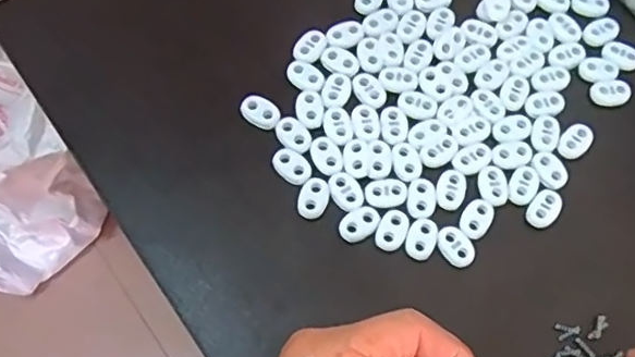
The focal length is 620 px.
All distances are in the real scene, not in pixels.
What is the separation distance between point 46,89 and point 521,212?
0.906 ft

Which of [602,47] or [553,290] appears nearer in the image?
[553,290]

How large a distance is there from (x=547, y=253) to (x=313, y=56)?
170mm

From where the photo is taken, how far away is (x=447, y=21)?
0.37 meters

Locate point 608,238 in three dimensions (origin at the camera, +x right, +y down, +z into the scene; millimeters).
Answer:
(155, 32, 320)

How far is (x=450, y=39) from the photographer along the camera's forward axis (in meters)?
0.37

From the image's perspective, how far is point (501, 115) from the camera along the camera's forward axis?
0.35m

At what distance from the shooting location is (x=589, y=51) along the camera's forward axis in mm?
368

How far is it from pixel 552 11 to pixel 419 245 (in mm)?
174

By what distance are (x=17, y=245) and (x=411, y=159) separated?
85.6cm

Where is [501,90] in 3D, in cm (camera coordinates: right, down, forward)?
(10.6, -4.9, 35.4)

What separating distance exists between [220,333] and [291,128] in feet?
0.38

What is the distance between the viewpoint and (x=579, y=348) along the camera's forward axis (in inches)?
11.60

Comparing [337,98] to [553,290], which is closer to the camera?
[553,290]

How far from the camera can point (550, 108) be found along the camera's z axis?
0.35 meters

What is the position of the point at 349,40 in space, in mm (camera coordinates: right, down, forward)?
(19, -79, 366)

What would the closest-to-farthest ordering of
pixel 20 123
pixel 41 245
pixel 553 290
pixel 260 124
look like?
pixel 553 290, pixel 260 124, pixel 20 123, pixel 41 245

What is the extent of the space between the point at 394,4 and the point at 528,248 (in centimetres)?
16.5

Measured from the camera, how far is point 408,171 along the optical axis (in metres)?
0.33

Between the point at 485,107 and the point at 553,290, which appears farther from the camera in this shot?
the point at 485,107

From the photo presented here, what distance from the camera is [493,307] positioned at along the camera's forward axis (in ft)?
1.00

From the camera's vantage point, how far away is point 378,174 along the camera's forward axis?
1.085 feet

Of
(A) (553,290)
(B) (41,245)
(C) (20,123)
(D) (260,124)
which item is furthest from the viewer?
(B) (41,245)
